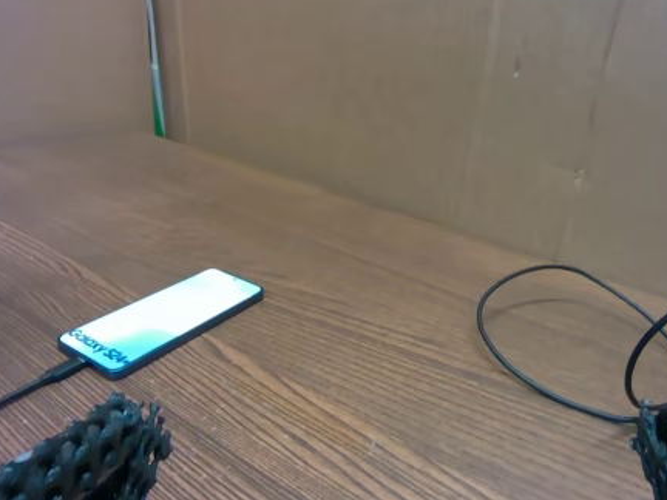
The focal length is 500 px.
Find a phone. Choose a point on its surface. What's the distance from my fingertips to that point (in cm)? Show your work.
Where the fingertips would meet: at (408, 430), depth: about 9.5 cm
Phone: at (133, 334), depth: about 40.3 cm
Ahead = object depth - fingertip depth = 40.3 - 9.5 = 30.8 cm
Right of the fingertips: about -22.3 cm
Down from the fingertips: about 3.6 cm
Total distance = sqrt(ahead^2 + right^2 + down^2) = sqrt(30.8^2 + (-22.3)^2 + 3.6^2) = 38.2 cm
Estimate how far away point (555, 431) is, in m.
0.366
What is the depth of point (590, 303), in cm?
55.4
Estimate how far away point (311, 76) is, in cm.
79.2
